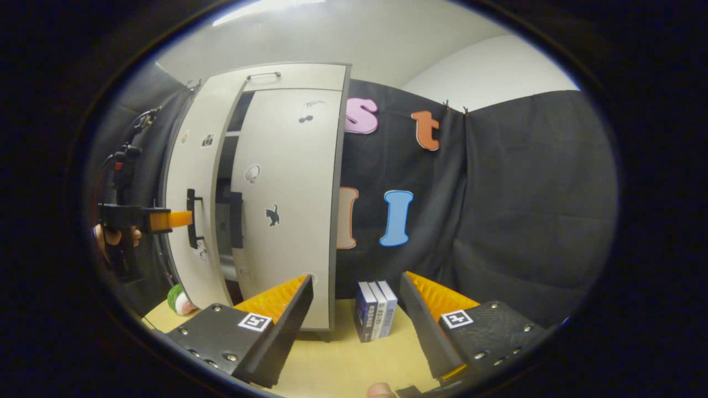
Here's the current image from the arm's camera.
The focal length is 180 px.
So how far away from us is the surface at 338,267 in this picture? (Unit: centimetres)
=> ~69.5 centimetres
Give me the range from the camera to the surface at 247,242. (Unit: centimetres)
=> ~32.3 centimetres
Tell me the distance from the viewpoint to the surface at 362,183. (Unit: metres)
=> ~0.697 metres
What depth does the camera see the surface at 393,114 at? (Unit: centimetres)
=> ~71.5 centimetres
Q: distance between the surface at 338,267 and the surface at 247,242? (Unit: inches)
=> ~18.0 inches
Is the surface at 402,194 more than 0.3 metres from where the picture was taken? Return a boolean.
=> true
